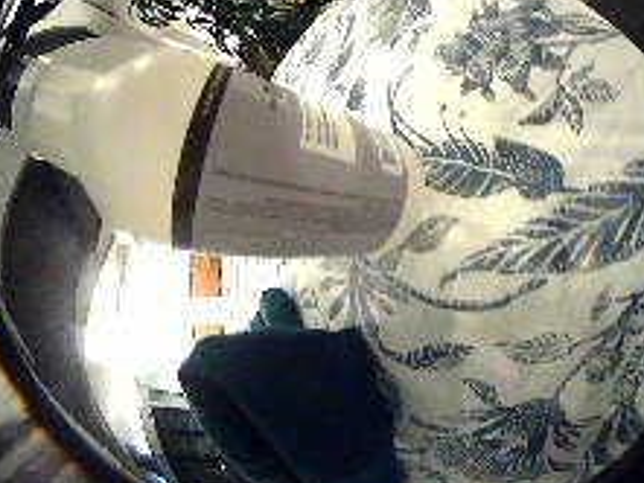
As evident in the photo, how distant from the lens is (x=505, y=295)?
0.08m

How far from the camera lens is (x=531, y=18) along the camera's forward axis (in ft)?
0.12

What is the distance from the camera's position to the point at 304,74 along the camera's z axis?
28.2 centimetres

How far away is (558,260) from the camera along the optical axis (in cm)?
6.1

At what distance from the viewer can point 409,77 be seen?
11.6cm

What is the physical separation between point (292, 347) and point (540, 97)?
181 mm

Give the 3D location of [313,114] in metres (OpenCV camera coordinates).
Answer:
(-0.005, -0.048, 0.077)

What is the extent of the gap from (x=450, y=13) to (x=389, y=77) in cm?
7.1

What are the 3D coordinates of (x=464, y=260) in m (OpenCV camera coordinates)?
(0.070, 0.014, 0.099)

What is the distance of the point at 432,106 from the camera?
0.10m

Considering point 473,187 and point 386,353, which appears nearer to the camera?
point 473,187

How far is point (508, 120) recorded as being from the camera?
0.07m

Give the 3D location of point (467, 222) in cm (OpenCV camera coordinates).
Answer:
(7.2, -0.5, 9.5)

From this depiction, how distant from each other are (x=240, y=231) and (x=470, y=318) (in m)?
0.11

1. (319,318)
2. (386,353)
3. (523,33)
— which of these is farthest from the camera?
(319,318)

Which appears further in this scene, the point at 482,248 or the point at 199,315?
the point at 199,315

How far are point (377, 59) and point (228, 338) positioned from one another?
0.756 ft

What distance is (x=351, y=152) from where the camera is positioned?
8.4 centimetres

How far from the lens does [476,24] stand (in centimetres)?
6.6

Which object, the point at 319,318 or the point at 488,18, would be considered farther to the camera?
the point at 319,318

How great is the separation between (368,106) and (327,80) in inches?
4.23

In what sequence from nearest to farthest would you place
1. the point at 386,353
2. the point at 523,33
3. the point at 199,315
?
the point at 523,33, the point at 386,353, the point at 199,315

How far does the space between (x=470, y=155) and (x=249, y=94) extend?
10.7 centimetres
